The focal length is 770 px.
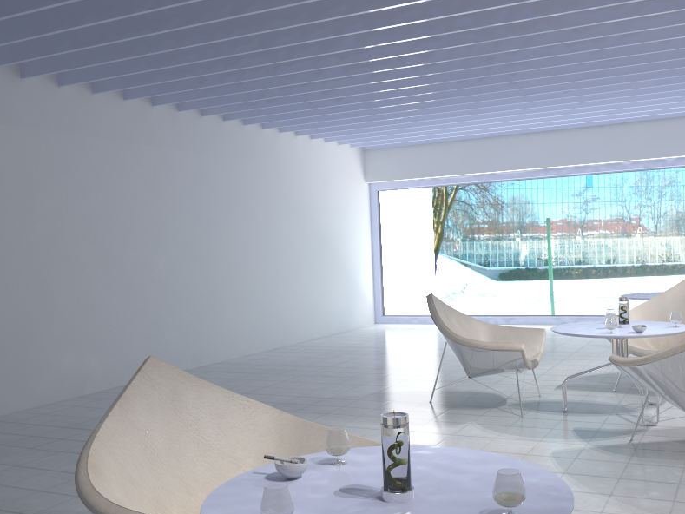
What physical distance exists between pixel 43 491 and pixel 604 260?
9052 mm

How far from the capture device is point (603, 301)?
11.0 metres

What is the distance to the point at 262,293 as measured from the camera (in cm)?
854

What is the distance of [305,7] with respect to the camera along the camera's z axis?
15.4 feet

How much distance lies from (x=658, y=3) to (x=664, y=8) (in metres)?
0.05

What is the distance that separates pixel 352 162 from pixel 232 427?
321 inches

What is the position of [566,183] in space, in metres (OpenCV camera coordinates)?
(3.29, -1.08, 11.24)

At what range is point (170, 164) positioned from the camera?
7.30 metres

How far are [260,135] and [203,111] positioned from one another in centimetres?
101

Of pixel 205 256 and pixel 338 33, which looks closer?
pixel 338 33

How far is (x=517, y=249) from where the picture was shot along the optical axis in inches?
457

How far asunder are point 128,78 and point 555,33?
131 inches

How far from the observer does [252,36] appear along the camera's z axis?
17.4 feet

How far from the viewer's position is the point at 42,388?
5.93m

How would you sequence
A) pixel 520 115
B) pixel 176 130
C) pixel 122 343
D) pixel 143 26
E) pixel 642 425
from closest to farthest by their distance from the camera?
pixel 642 425 → pixel 143 26 → pixel 122 343 → pixel 176 130 → pixel 520 115

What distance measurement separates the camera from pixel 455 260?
39.7ft

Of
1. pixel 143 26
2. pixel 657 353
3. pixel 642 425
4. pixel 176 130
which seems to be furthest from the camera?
pixel 176 130

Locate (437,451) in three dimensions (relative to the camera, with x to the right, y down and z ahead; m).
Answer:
(0.25, 0.52, 2.04)

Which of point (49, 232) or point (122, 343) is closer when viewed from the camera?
point (49, 232)

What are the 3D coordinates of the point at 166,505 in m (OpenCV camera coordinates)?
(-0.53, 0.75, 2.33)

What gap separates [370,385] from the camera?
6.08 m

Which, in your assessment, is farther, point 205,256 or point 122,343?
point 205,256

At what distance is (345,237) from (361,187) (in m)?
0.88
